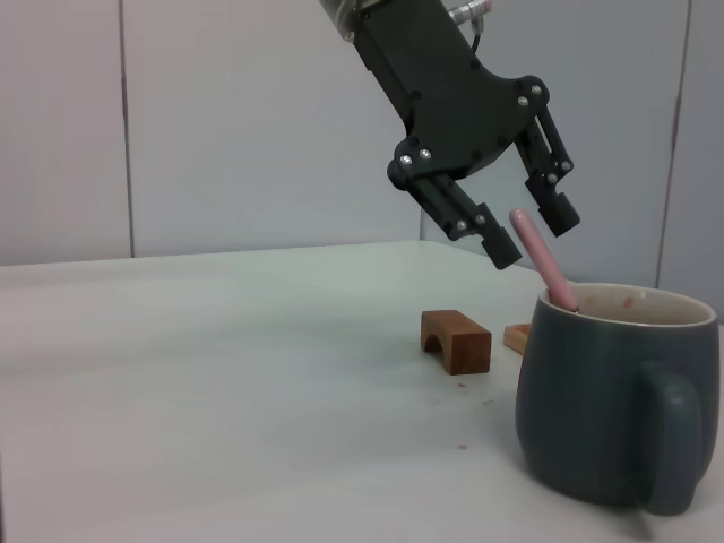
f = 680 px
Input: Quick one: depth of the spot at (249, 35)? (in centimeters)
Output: 83.7 centimeters
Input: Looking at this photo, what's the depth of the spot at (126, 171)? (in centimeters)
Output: 80.6 centimeters
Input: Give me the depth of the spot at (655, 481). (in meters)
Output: 0.262 meters
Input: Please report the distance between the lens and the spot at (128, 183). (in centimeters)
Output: 81.0 centimeters
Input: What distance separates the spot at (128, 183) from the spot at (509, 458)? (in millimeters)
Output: 611 millimeters
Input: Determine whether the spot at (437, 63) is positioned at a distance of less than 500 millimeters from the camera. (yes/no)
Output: yes
